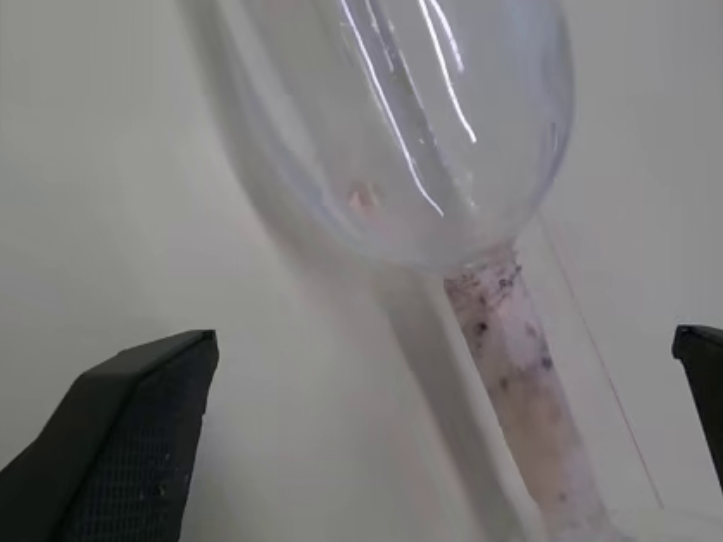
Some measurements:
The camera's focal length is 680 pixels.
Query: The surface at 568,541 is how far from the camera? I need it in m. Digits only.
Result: 0.173
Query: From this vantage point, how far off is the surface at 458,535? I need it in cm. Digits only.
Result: 16.5
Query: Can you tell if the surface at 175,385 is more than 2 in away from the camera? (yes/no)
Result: Yes
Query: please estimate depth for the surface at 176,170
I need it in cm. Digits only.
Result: 14.2
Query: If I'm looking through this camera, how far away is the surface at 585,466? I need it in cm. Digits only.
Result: 16.3
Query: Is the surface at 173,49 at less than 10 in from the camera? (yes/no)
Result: Yes
